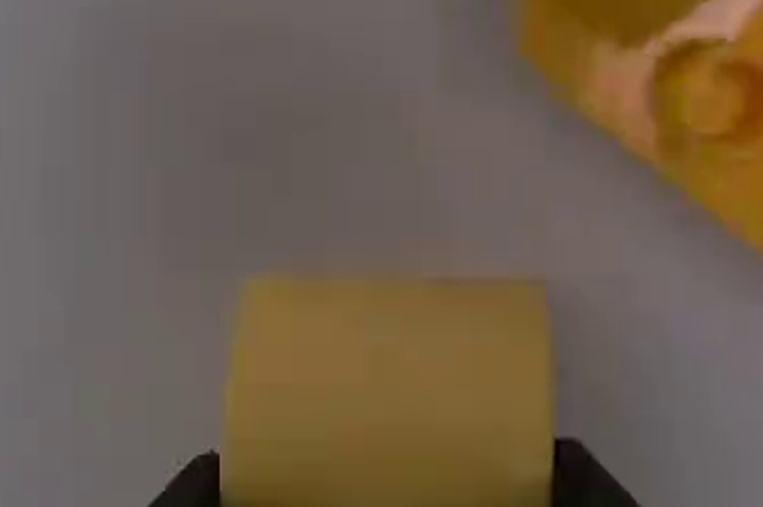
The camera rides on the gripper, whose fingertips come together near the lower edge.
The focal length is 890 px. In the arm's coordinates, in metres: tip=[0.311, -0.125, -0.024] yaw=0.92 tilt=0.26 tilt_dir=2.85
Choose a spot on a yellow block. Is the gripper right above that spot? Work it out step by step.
Yellow block: at (388, 404)
Going straight down, the gripper lands at: (388, 494)
Error right in the picture ≈ 0.001 m
Error up in the picture ≈ 0.016 m
Picture right, in the arm's axes = (cos(yaw), sin(yaw)) = (cos(0.92), sin(0.92)) = (0.606, 0.796)
Picture up, in the arm's axes = (-sin(yaw), cos(yaw)) = (-0.796, 0.606)
Move = error right · picture right + error up · picture up = 0.001 · (0.606, 0.796) + 0.016 · (-0.796, 0.606) = (-0.012, 0.010) m
New position = tip + move = (0.311, -0.125) + (-0.012, 0.010) = (0.299, -0.115) m
Length of the move = √((-0.012)² + 0.010²) = 0.016 m
Lined up (within 0.02 m)? 0.016 < 0.02, so yes
